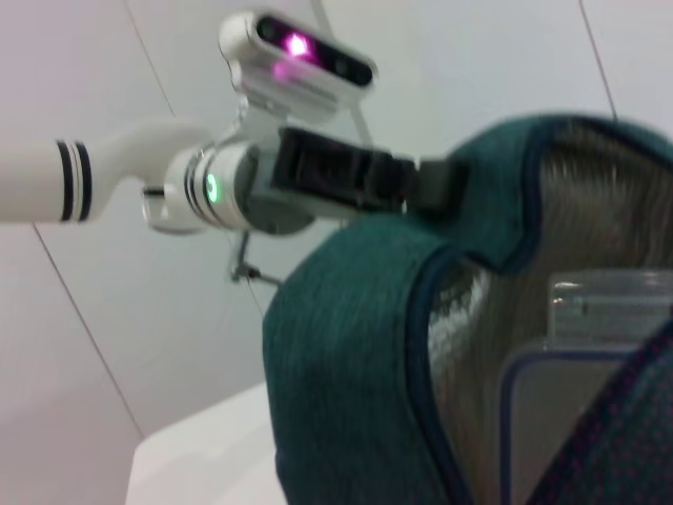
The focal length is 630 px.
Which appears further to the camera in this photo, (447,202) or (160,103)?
(160,103)

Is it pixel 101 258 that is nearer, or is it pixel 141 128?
pixel 141 128

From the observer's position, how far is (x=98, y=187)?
0.43 metres

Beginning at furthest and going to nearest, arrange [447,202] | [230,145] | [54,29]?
[54,29] > [230,145] > [447,202]

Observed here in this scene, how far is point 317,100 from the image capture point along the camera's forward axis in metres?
0.40

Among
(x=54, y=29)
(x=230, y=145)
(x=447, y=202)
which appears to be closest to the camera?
(x=447, y=202)

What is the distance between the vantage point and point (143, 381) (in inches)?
57.23

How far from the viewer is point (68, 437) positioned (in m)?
1.42

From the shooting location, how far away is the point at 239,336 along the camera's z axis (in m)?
1.47

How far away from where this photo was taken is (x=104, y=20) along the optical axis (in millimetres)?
1299

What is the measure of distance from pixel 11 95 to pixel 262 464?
111.4 centimetres

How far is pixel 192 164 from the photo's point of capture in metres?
0.40

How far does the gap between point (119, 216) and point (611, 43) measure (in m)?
1.07

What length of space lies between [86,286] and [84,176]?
1047mm

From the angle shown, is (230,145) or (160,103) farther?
(160,103)

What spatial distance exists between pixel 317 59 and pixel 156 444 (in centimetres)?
41.4

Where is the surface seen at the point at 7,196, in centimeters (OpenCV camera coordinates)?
(-21.0, -3.6, 40.3)

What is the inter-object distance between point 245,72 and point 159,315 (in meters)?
1.15

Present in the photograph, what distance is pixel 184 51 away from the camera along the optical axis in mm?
1337

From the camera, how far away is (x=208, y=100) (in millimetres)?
1364

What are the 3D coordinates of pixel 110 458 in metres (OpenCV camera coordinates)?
(-0.522, 0.457, 1.442)

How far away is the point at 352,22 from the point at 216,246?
55.8 cm

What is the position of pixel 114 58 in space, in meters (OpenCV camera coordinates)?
(-0.470, -0.402, 1.317)
